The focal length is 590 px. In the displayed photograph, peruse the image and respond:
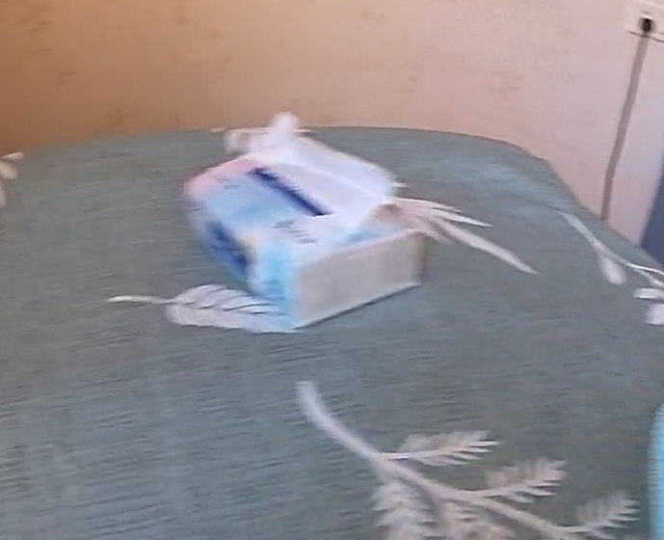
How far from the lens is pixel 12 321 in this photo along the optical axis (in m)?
0.306

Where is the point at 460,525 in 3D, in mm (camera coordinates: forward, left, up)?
(222, -53, -102)

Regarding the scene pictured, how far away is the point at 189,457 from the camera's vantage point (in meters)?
0.240

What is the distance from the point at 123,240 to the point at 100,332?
0.095 m

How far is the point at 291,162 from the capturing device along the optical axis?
1.233 ft

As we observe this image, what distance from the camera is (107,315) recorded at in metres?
0.316

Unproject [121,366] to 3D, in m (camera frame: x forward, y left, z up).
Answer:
(0.282, 0.106, -0.046)

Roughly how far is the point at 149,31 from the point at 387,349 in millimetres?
875

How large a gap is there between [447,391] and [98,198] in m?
0.285

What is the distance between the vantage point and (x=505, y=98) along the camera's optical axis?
1.224 metres

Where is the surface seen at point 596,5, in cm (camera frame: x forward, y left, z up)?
(115.9, -57.8, 62.9)

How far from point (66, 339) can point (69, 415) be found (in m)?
0.057

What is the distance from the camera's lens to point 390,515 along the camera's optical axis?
8.82 inches

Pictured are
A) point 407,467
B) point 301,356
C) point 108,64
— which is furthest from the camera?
point 108,64

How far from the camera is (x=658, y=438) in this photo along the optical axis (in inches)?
7.93

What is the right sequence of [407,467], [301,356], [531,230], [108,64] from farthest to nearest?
[108,64]
[531,230]
[301,356]
[407,467]

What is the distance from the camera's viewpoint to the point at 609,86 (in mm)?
1271

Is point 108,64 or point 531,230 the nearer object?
point 531,230

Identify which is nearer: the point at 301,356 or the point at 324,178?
the point at 301,356

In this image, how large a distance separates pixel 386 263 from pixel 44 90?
2.879 ft

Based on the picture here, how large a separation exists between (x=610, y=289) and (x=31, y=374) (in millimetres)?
372

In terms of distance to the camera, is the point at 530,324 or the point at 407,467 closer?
the point at 407,467

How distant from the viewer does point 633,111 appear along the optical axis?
1.323 m
